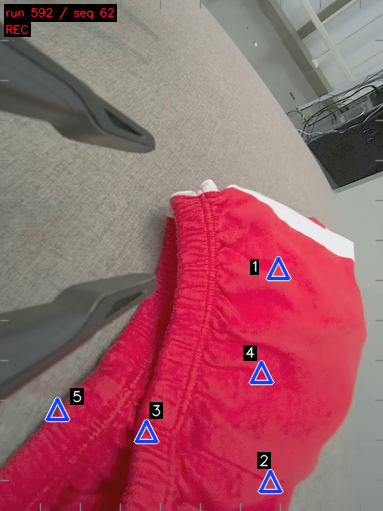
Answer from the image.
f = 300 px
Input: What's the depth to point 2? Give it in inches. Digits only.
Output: 4.5
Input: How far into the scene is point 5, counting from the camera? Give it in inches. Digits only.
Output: 4.3
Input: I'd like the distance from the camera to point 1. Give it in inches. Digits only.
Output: 6.1
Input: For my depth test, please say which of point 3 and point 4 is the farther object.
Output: point 4
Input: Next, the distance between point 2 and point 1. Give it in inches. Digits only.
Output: 3.3
